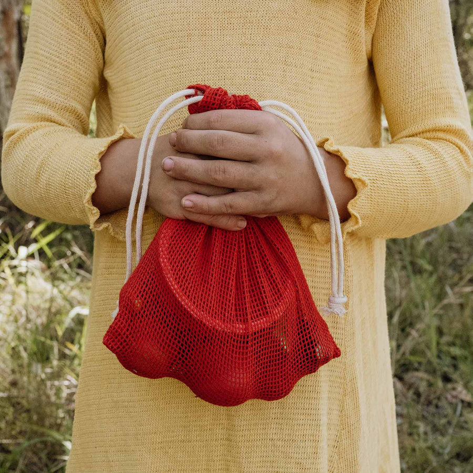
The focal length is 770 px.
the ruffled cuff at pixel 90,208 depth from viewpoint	55.2 cm.
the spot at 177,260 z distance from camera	50.5 cm.
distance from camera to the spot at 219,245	52.0 cm.
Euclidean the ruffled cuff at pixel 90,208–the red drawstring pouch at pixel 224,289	11.8 cm.
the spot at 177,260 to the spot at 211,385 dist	8.4 cm.
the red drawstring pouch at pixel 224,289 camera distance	51.2 cm.
